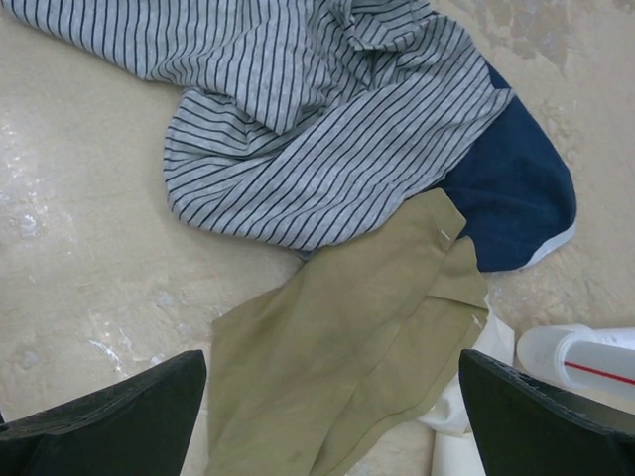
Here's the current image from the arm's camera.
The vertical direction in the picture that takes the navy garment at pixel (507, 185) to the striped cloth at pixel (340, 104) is up.
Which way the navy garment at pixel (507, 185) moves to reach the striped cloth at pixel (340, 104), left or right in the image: left.
